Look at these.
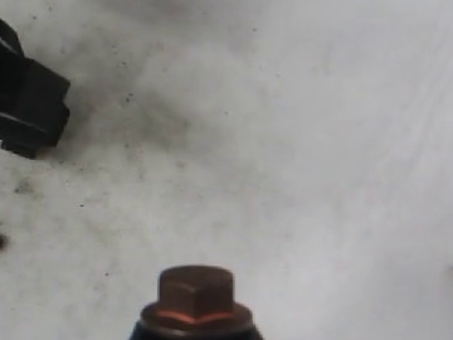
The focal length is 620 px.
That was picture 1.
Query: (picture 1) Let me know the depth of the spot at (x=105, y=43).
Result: 12.6 inches
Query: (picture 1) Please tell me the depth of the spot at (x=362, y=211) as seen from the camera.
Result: 11.2 inches
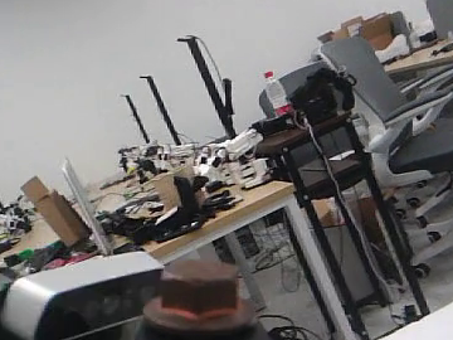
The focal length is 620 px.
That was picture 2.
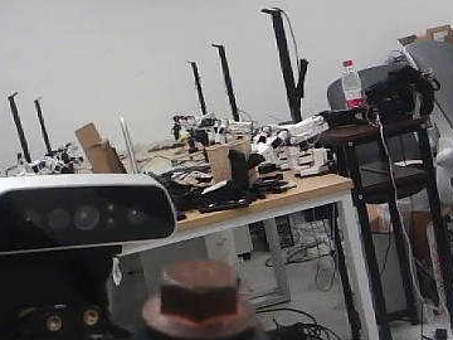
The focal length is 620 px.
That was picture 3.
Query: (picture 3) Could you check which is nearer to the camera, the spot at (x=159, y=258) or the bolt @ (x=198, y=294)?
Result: The bolt @ (x=198, y=294)
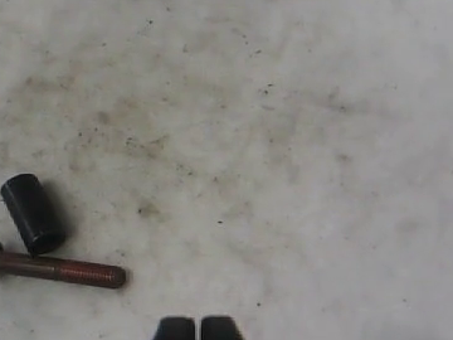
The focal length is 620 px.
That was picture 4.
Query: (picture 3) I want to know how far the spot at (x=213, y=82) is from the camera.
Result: 180.6 inches
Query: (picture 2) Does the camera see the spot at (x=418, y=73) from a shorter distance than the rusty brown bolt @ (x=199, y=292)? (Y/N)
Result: N
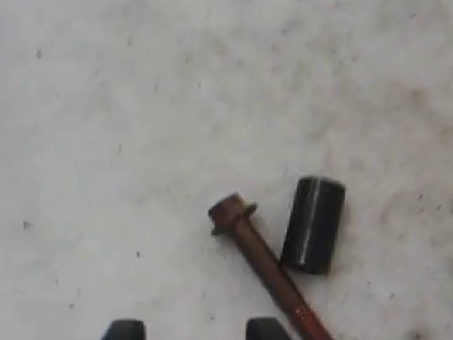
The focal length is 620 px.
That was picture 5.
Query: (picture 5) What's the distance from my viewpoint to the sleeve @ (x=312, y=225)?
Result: 8.7 inches
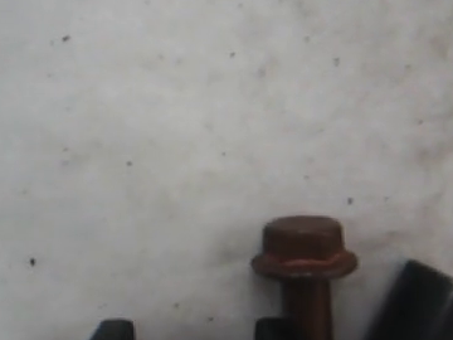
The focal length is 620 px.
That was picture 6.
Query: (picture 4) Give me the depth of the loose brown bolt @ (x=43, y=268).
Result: 10.3 inches
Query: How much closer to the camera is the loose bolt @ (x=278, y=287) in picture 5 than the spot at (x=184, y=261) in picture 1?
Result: 3.0 inches
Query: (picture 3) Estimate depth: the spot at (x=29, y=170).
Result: 107.3 inches
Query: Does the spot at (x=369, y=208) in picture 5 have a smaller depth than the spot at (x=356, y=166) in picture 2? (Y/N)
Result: Y
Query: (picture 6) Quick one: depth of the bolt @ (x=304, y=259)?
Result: 4.6 inches
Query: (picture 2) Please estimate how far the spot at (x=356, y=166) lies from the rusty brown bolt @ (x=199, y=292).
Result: 87.3 inches
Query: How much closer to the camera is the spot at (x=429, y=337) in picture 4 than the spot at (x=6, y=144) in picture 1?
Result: 3.6 inches
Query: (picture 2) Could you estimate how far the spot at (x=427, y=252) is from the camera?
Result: 112.0 inches
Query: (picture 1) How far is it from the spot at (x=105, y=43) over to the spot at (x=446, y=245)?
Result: 7.6 inches
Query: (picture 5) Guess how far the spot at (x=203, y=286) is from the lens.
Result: 9.1 inches
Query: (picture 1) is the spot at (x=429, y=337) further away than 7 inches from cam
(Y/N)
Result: Y
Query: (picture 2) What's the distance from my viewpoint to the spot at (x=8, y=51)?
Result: 175.4 inches
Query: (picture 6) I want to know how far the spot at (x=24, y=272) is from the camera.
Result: 4.9 inches
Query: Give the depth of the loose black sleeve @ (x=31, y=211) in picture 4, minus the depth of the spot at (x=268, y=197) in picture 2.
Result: -62.2 inches
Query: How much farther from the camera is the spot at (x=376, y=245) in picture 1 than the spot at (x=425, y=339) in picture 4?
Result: 2.6 inches
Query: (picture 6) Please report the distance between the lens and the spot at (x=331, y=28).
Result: 5.1 inches
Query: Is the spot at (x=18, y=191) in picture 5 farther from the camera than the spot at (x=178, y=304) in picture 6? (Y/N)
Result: Y
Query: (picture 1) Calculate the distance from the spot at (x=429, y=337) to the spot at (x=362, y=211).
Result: 2.4 inches
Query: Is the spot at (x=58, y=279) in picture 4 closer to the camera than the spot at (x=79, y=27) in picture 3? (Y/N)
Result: Y
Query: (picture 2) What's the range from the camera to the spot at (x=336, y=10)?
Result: 188.6 inches
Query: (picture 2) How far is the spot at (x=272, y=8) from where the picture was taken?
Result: 186.2 inches
